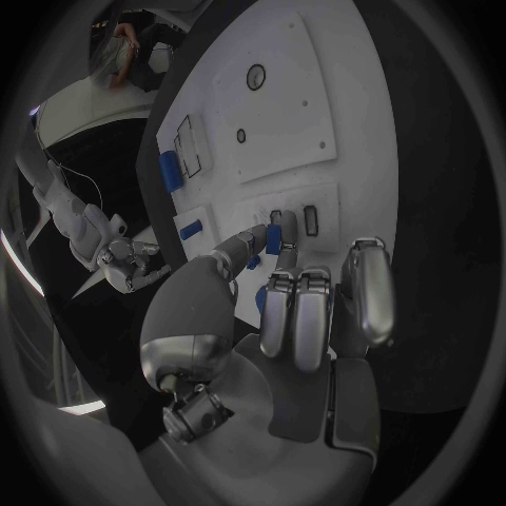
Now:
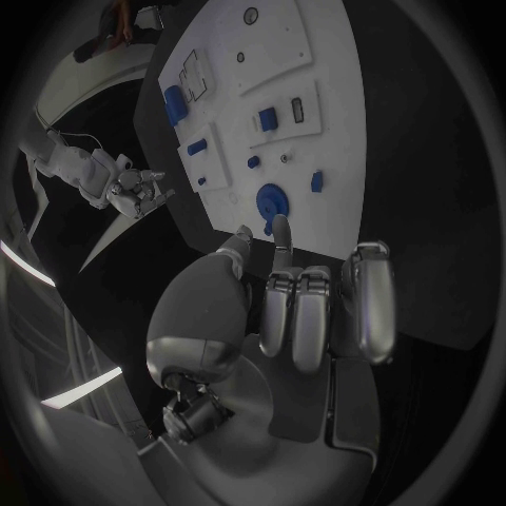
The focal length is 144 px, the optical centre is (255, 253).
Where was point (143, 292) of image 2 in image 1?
[136, 337]
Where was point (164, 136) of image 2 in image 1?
[162, 197]
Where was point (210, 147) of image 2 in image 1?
[205, 231]
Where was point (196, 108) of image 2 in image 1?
[191, 183]
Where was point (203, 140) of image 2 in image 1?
[199, 222]
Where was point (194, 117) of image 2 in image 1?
[189, 192]
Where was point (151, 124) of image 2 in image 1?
[150, 180]
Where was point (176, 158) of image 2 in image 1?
[173, 227]
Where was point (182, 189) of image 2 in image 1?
[179, 255]
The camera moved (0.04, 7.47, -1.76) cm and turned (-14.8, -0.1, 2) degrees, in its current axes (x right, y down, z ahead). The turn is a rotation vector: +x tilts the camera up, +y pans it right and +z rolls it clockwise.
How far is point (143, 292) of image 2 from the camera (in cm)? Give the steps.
In image 1: (136, 337)
Lens distortion: too large to triangulate
Estimated depth ≈ 101.7 cm
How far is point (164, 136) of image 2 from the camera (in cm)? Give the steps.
In image 1: (162, 197)
Lens distortion: too large to triangulate
Estimated depth ≈ 32.4 cm
